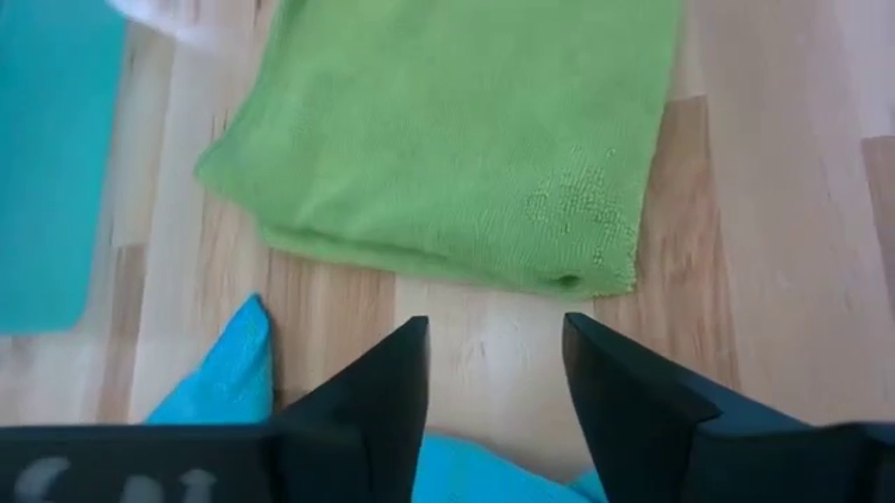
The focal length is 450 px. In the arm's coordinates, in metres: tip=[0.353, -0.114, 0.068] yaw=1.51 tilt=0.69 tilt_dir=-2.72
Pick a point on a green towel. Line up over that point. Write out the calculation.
Green towel: at (434, 148)
Going straight down, the gripper lands at: (547, 349)
Offset right in the image ≈ -0.046 m
Offset up in the image ≈ 0.092 m
Image right, in the arm's axes = (cos(yaw), sin(yaw)) = (cos(1.51), sin(1.51)) = (0.061, 0.998)
Image up, in the arm's axes = (-sin(yaw), cos(yaw)) = (-0.998, 0.061)
Move = offset right × image right + offset up × image up = -0.046 × (0.061, 0.998) + 0.092 × (-0.998, 0.061) = (-0.095, -0.040) m
New position = tip + move = (0.353, -0.114) + (-0.095, -0.040) = (0.258, -0.154) m
Length of the move = √((-0.095)² + (-0.040)²) = 0.103 m
Lined up to begin with (within 0.02 m)? 0.103 ≥ 0.02, so no
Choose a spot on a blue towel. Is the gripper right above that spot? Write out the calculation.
Blue towel: at (225, 393)
Going straight down, the gripper lands at: (547, 349)
Offset right in the image ≈ -0.156 m
Offset up in the image ≈ -0.018 m
Image right, in the arm's axes = (cos(yaw), sin(yaw)) = (cos(1.51), sin(1.51)) = (0.061, 0.998)
Image up, in the arm's axes = (-sin(yaw), cos(yaw)) = (-0.998, 0.061)
Move = offset right × image right + offset up × image up = -0.156 × (0.061, 0.998) + (-0.018) × (-0.998, 0.061) = (0.008, -0.157) m
New position = tip + move = (0.353, -0.114) + (0.008, -0.157) = (0.361, -0.271) m
Length of the move = √(0.008² + (-0.157)²) = 0.157 m
Lined up (within 0.02 m)? 0.157 ≥ 0.02, so no
